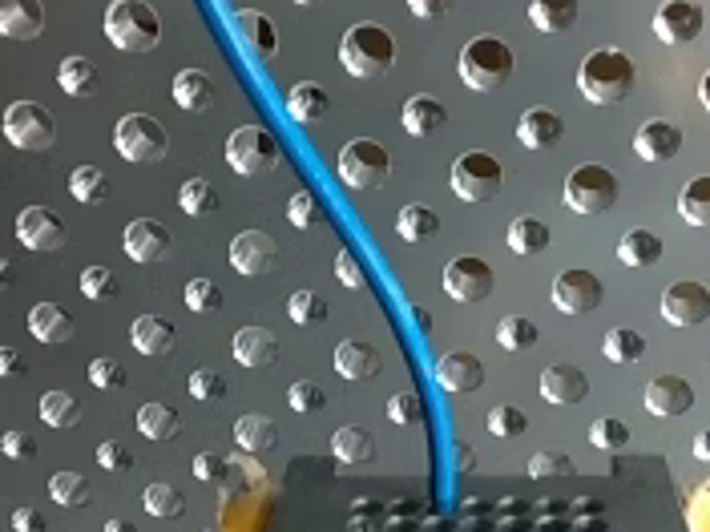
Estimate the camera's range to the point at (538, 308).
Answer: approx. 22 centimetres
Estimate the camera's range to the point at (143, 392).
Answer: approx. 25 centimetres
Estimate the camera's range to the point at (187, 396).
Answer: approx. 25 centimetres
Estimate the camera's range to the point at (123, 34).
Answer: approx. 22 centimetres
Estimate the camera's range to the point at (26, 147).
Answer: approx. 23 centimetres
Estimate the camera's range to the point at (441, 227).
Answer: approx. 22 centimetres
